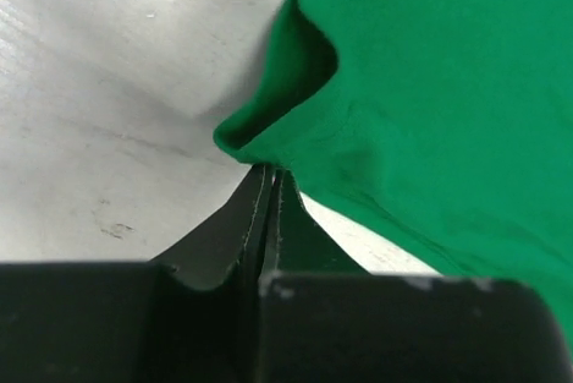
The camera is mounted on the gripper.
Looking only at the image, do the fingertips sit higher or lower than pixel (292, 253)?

Higher.

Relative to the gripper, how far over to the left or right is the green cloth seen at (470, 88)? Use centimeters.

8.1cm to the right.

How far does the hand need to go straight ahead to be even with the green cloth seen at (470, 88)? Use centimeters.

6.0cm.

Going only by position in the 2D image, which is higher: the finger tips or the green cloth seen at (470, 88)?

The green cloth seen at (470, 88).

